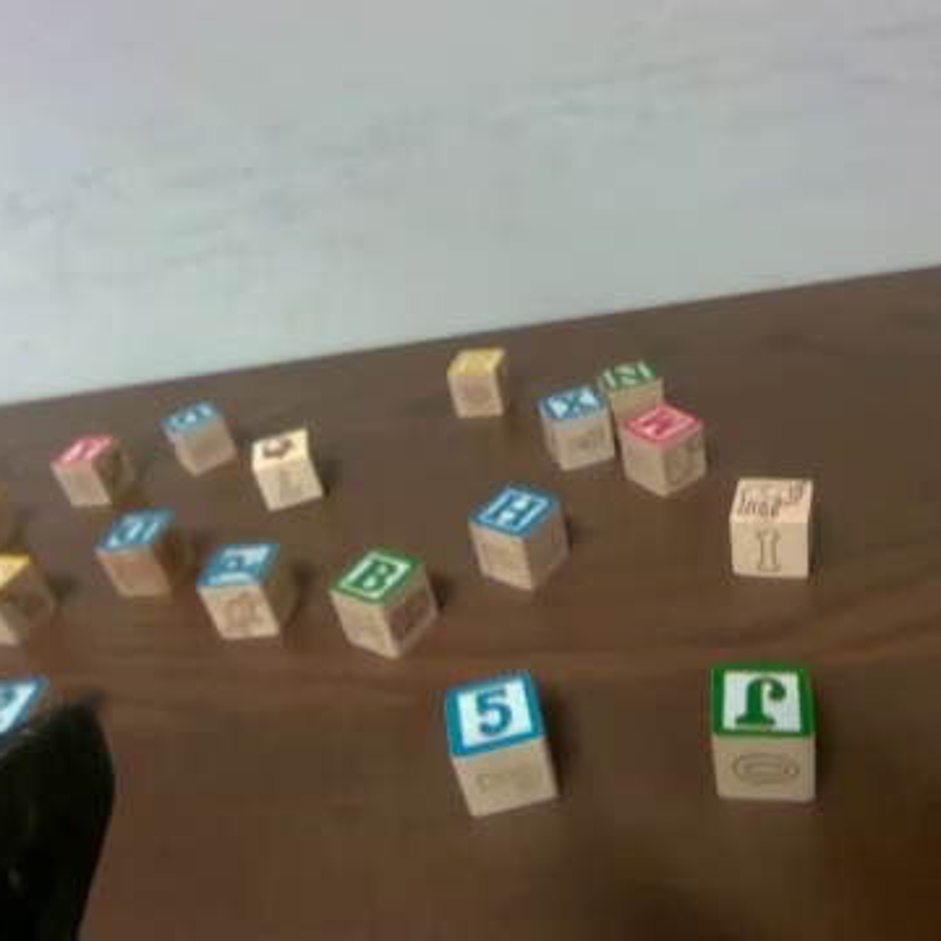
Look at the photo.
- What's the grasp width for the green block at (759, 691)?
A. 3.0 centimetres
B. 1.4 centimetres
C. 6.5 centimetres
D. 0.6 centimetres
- A.
